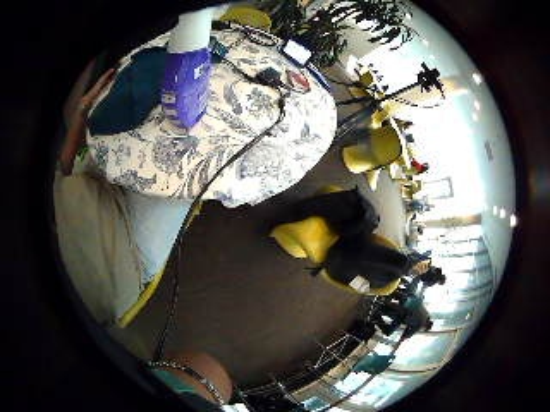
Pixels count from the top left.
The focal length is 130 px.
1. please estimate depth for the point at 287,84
0.302 m
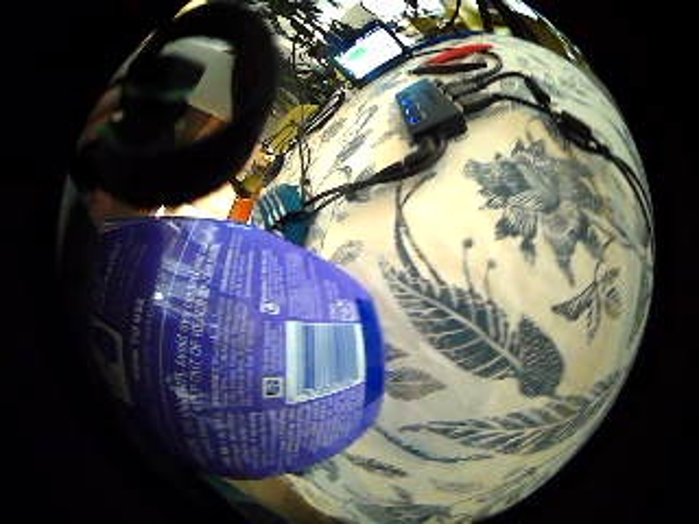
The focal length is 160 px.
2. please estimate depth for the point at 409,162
0.089 m
